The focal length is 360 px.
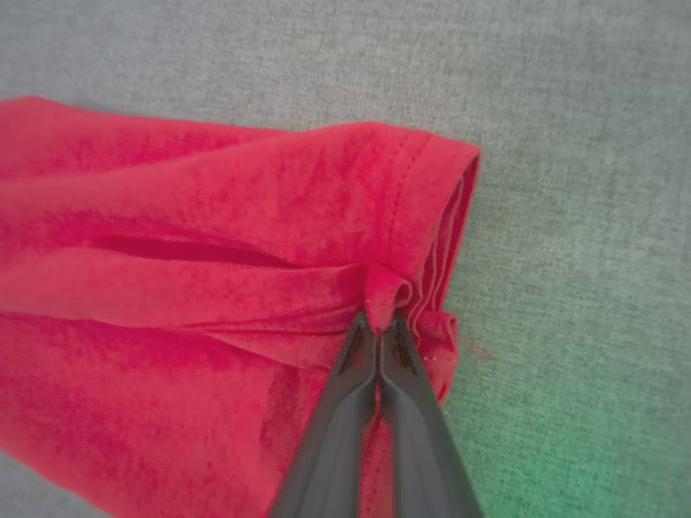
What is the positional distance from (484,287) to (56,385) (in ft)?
0.466

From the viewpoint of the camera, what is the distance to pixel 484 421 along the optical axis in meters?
0.095

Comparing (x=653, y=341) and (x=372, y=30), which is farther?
(x=372, y=30)

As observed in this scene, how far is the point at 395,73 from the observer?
0.356ft

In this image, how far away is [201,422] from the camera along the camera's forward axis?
0.110m

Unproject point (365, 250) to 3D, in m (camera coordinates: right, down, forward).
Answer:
(0.005, -0.002, 0.098)

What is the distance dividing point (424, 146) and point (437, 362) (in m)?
0.057

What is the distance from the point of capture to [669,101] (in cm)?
9.0

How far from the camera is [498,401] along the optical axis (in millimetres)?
95

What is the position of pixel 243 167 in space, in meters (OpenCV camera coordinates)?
(-0.028, -0.025, 0.101)

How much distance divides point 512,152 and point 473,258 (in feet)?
0.107

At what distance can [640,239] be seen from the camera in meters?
0.089

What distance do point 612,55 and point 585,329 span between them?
3.09 inches

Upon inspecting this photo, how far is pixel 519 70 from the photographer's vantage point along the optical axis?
10.0cm

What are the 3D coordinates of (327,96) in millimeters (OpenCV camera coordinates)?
(-5, -51, 113)

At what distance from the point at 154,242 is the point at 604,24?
14.8 centimetres

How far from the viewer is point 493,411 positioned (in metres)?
0.095

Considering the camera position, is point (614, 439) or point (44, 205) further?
point (44, 205)

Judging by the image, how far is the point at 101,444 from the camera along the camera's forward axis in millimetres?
117

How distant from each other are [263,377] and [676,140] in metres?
0.133

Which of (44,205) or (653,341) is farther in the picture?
(44,205)
